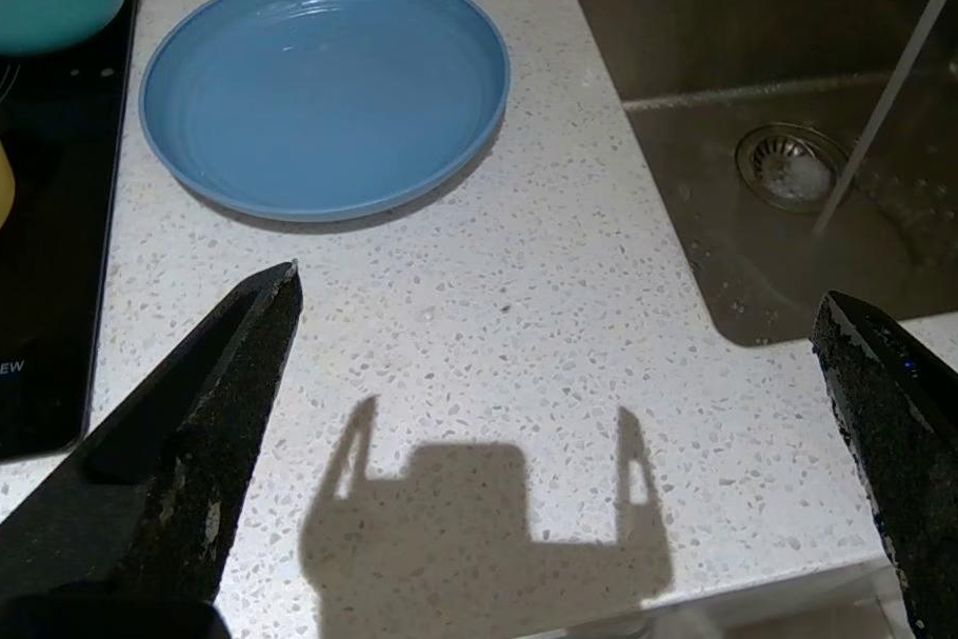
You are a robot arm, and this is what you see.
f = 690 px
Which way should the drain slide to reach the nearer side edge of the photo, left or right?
Right
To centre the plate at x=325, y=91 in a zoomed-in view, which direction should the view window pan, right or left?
Left
